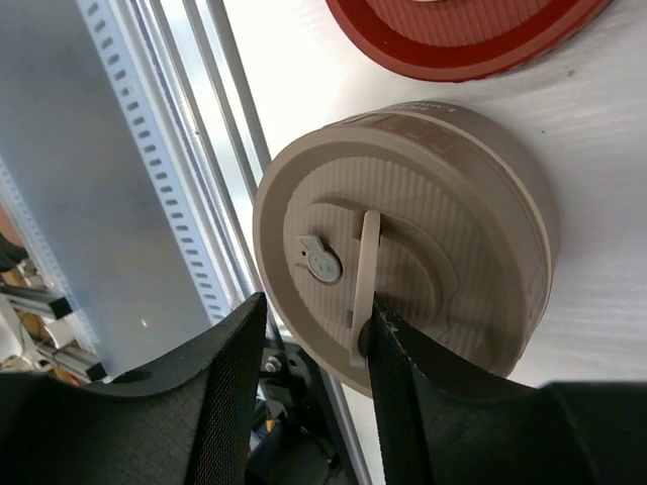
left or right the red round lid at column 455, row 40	right
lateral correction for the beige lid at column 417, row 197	right: 3.3 cm
